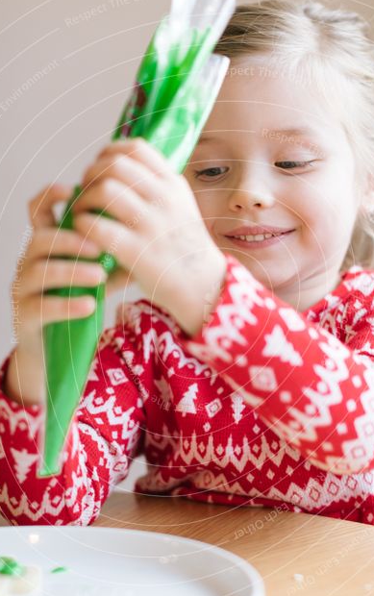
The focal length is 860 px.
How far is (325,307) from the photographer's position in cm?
63

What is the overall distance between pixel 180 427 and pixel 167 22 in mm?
312

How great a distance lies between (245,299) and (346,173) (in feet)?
0.93

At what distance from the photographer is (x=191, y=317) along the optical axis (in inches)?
14.9

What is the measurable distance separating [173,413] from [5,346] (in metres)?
0.31

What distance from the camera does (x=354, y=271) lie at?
65 centimetres

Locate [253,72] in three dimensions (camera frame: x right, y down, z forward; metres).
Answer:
(0.05, -0.15, 0.59)

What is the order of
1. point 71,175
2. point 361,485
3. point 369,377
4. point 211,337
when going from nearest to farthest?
point 211,337 < point 369,377 < point 361,485 < point 71,175

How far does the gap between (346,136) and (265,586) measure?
1.19 feet

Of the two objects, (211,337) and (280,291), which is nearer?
(211,337)

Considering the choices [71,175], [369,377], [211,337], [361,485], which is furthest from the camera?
[71,175]

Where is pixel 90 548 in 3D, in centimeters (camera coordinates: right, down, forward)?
(-5, 12, 41)

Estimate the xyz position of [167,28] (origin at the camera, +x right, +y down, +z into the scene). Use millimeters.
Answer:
(-8, -117, 378)

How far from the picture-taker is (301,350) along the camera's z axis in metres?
0.41

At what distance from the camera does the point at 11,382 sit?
0.45 m

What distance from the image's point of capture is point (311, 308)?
0.63 metres

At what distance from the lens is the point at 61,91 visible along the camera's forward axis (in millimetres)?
674

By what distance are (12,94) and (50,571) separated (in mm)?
408

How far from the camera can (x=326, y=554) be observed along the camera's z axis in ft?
1.37

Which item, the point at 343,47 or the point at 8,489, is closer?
the point at 8,489

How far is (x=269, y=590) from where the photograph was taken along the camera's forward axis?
0.37 metres

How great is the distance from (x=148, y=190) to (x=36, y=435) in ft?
0.58

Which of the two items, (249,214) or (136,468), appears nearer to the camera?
(249,214)
